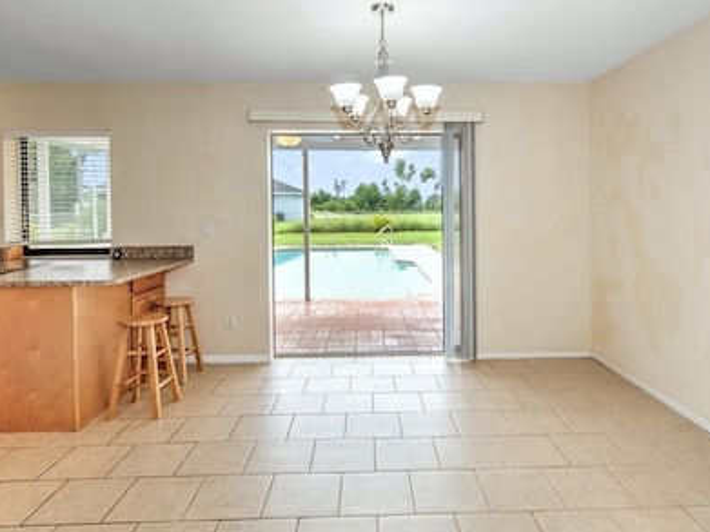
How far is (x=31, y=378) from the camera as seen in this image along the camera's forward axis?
3.49 meters

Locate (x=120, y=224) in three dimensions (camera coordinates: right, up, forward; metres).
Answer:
(-1.99, 0.38, 4.81)

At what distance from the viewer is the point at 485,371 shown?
4.44 metres

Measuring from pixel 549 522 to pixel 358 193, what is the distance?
6.85 m

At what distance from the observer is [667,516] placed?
2.30 meters

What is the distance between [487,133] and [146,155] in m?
2.96

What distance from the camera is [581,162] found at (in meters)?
4.57

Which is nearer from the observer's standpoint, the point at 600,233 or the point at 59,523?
the point at 59,523

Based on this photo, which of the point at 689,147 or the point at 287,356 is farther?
the point at 287,356

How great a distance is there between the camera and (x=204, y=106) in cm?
468

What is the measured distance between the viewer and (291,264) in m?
8.79

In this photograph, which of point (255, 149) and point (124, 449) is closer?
point (124, 449)

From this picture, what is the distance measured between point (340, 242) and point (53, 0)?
6634mm

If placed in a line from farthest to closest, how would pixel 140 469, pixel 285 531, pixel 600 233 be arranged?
pixel 600 233 > pixel 140 469 > pixel 285 531

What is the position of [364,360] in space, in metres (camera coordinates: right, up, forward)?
(0.10, -0.81, 4.80)

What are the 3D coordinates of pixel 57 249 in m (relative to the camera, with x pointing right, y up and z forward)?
(-2.58, 0.17, 4.98)

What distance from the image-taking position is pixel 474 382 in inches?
164

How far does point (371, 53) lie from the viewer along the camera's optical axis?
3.69 meters

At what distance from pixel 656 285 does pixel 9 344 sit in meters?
4.17

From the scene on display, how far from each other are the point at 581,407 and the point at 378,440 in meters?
1.43

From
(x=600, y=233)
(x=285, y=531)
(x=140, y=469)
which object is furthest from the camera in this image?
(x=600, y=233)

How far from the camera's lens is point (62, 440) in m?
3.37

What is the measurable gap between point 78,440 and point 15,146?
2869mm
